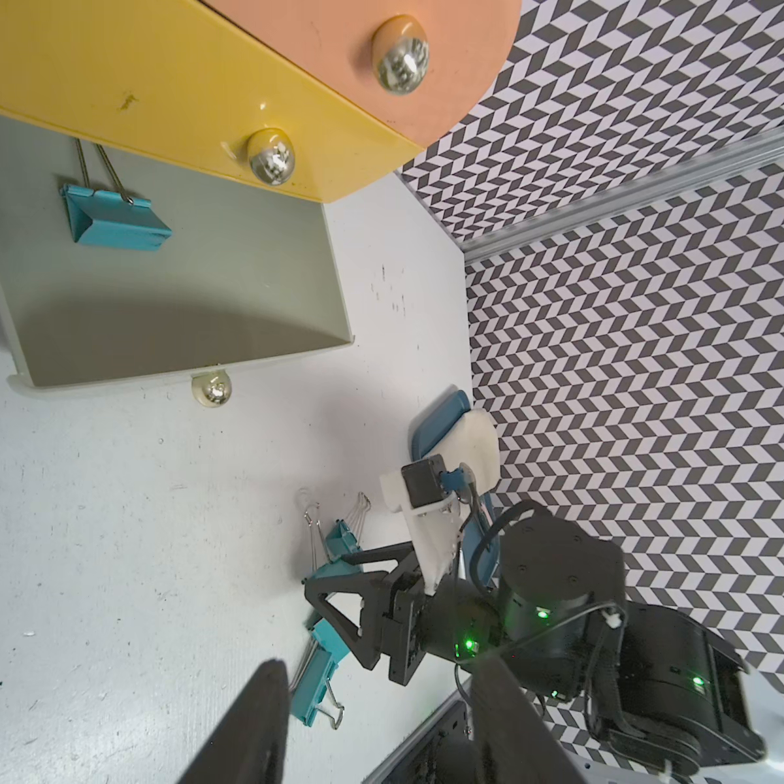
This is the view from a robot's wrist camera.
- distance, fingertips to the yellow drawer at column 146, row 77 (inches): 8
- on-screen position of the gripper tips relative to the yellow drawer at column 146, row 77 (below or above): below
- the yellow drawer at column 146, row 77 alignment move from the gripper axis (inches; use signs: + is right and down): (-3, -5)
